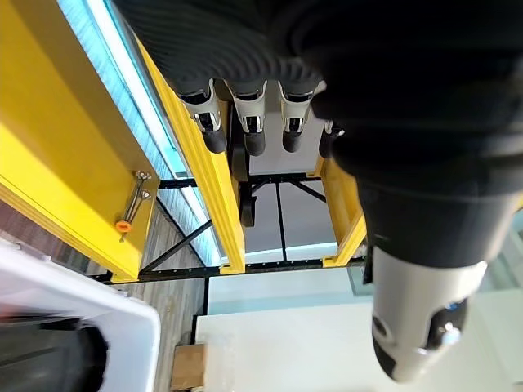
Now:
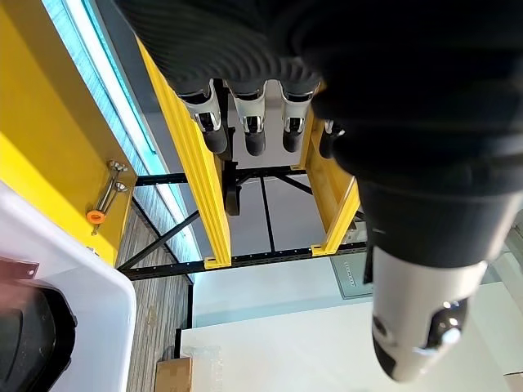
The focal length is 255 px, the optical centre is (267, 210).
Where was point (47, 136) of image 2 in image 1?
[80, 157]
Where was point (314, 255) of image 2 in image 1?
[324, 266]
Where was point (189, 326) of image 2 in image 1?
[205, 312]
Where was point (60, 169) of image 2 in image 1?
[91, 186]
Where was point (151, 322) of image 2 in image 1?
[170, 310]
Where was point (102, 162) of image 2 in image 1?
[128, 172]
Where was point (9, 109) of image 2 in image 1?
[46, 138]
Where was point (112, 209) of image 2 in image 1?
[137, 217]
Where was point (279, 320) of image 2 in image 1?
[291, 313]
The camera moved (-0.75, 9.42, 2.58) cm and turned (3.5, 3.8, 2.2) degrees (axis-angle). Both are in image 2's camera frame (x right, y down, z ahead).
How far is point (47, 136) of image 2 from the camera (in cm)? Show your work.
Match in image 1: (80, 157)
Lens distortion: small
Corrected for the turn = (80, 157) rotated by (-3.5, -3.8, -2.2) degrees = (53, 179)
Shift in y = 179 − 136 = 43 px
Pixels from centre = 179 − 210 = -31 px
Depth = (focal length × move down − pixels from centre × move ahead) / shift = (255 × 9.42 − (-31) × 2.58) / 43 = (2402.1 − (-79.98)) / 43 = 2482.08 / 43 = 57.7 cm
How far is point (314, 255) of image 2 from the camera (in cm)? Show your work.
Match in image 1: (324, 266)
Lens distortion: small
Corrected for the turn = (324, 266) rotated by (-3.5, -3.8, -2.2) degrees = (310, 280)
Shift in y = 280 − 255 = 25 px
Pixels from centre = 280 − 210 = 70 px
Depth = (focal length × move down − pixels from centre × move ahead) / shift = (255 × 9.42 − 70 × 2.58) / 25 = (2402.1 − 180.6) / 25 = 2221.5 / 25 = 88.9 cm
